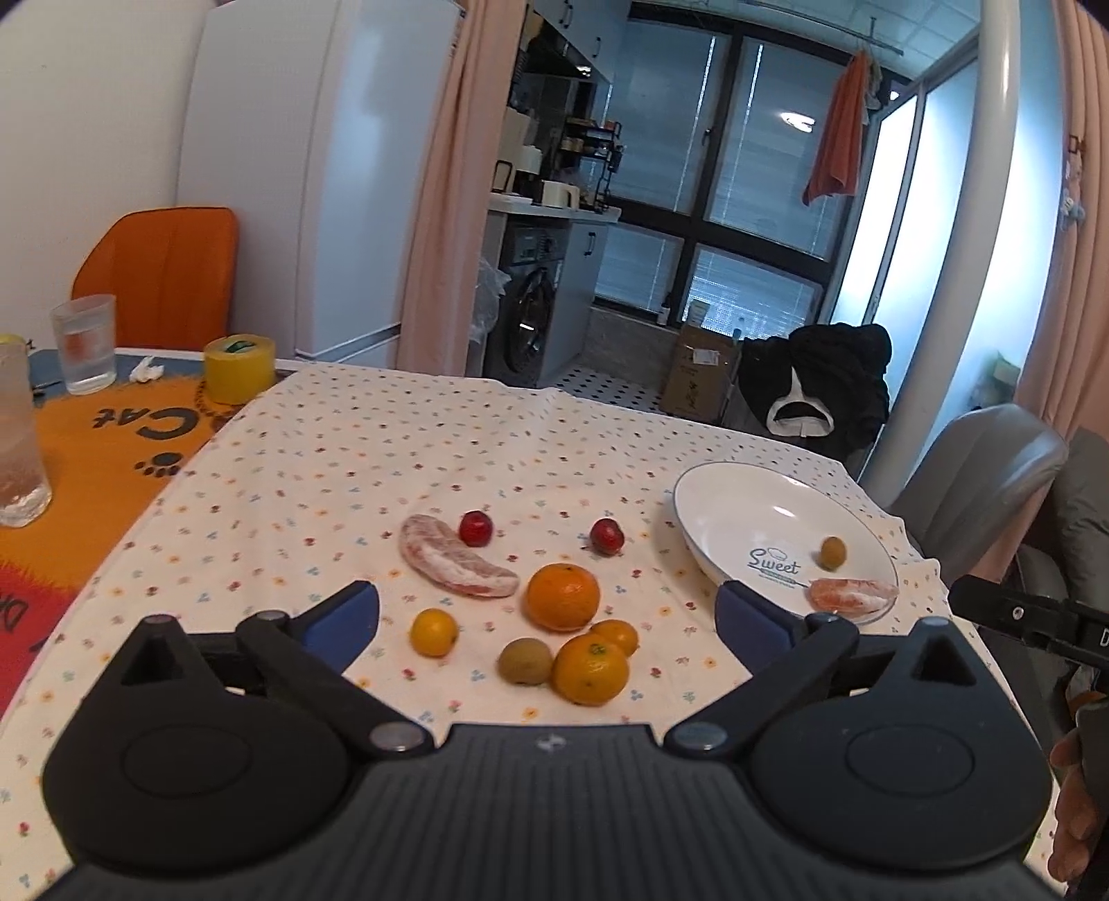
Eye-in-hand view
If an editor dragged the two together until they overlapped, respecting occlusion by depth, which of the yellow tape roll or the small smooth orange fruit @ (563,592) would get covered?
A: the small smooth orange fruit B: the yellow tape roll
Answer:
B
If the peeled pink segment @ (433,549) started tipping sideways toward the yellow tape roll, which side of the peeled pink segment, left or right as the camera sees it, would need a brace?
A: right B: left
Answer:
B
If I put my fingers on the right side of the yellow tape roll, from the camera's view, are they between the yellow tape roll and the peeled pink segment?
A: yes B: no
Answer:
A
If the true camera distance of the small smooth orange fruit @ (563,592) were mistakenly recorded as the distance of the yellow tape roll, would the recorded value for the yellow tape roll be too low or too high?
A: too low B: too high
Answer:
A
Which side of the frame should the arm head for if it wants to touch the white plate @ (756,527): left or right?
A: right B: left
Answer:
A
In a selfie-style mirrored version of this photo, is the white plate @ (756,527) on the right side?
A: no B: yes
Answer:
A
